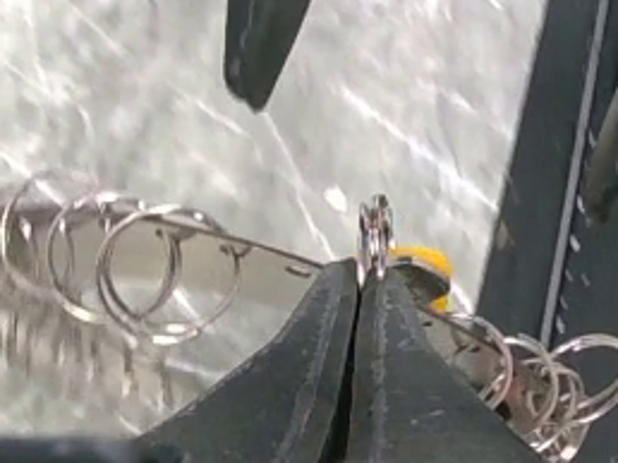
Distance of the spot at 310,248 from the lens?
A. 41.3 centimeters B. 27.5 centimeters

A

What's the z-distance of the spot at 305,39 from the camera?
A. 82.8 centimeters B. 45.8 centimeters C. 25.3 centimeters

B

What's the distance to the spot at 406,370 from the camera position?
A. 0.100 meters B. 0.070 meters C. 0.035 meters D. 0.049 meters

A

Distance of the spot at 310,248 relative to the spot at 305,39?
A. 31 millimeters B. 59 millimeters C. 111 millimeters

C

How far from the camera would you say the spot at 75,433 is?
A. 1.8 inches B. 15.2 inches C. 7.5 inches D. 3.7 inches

B

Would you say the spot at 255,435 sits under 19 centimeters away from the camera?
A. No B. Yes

B

